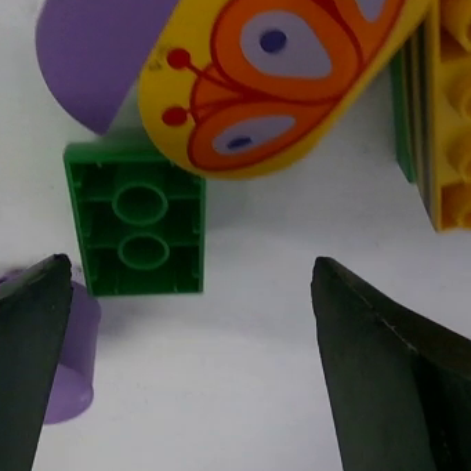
How far are the pincers' tips from the green block at (137, 206)? Around 2.7 cm to the green block at (137, 206).
